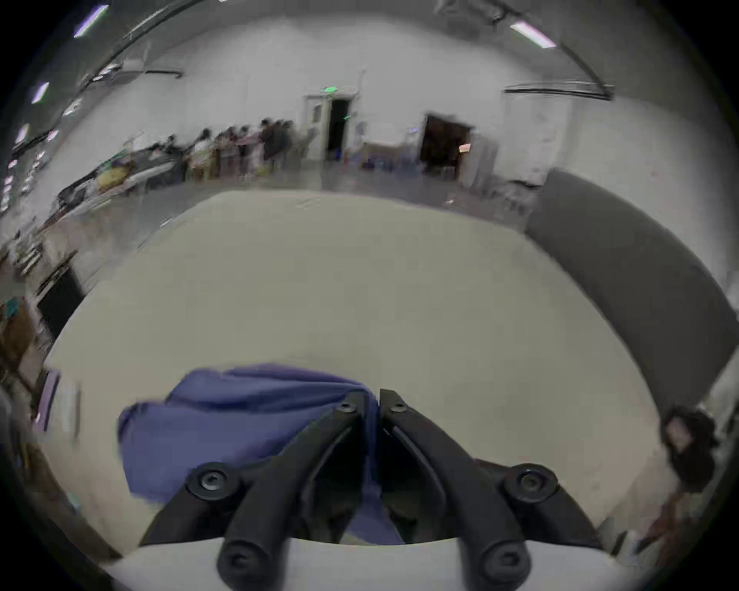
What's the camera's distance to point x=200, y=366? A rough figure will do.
29 centimeters

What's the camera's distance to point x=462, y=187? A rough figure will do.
601 centimeters

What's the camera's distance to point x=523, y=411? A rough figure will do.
31 centimeters

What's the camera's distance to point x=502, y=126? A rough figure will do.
493 centimeters

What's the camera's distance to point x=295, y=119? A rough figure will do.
477 centimeters

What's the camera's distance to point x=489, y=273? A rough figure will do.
70 centimeters

